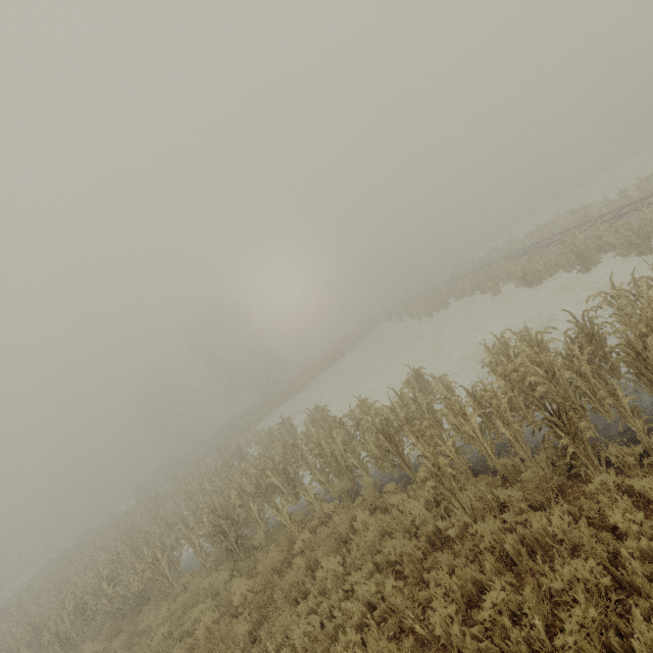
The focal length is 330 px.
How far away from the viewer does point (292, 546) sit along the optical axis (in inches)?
354

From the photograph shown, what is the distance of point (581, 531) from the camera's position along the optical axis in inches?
184

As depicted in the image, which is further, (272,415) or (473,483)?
(272,415)

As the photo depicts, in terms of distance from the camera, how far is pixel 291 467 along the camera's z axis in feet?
39.7

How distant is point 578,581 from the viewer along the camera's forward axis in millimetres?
4434

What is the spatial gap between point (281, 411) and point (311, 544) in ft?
89.8

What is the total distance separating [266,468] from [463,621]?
8915mm

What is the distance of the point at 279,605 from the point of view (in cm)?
679

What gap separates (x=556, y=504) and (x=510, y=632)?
231cm

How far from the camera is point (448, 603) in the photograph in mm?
4805

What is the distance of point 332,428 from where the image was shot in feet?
42.0

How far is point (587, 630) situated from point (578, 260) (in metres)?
15.2

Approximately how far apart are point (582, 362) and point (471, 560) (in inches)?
172

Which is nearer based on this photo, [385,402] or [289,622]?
[289,622]

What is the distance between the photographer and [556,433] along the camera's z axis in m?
5.43

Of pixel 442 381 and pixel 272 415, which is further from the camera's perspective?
pixel 272 415

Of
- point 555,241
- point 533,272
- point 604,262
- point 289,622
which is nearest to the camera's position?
point 289,622

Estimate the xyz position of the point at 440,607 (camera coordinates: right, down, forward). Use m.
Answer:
(1.68, 4.14, 4.81)

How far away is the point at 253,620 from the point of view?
24.3 ft

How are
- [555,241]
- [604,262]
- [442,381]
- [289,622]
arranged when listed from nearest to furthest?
1. [289,622]
2. [442,381]
3. [604,262]
4. [555,241]
